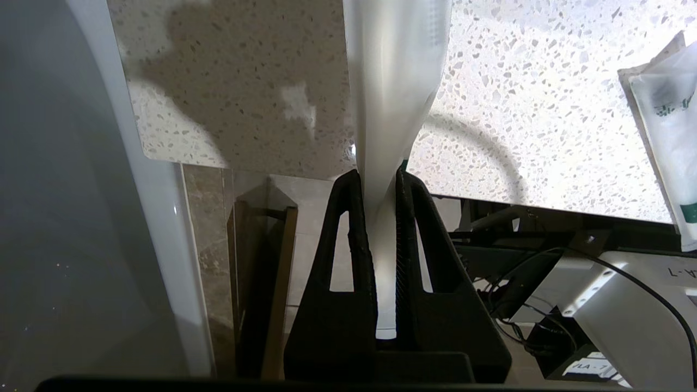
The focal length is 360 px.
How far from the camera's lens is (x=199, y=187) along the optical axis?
1.865 feet

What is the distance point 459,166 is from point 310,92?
4.50 inches

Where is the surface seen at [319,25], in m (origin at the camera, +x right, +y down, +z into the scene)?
(-0.016, -0.092, 0.186)

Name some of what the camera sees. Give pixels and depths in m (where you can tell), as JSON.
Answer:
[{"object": "long packet", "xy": [395, 81]}, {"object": "counter", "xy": [245, 81], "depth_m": 0.205}]

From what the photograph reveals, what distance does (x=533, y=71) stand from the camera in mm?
205

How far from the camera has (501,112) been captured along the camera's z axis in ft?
0.73

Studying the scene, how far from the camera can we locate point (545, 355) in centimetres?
59.3

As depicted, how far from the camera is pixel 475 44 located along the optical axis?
0.635 feet

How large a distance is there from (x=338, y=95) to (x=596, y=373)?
0.67 m

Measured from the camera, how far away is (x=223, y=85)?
0.21 m

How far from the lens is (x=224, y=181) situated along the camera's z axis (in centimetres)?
58.7

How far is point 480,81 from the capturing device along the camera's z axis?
0.21 meters

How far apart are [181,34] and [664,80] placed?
0.860 ft

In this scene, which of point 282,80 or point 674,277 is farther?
point 674,277

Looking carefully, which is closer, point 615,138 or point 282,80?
point 282,80

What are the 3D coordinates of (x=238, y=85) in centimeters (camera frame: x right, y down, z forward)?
(-6.5, -6.7, 20.6)

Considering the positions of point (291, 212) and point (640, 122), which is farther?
point (291, 212)

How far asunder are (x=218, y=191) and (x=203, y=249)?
0.504 feet
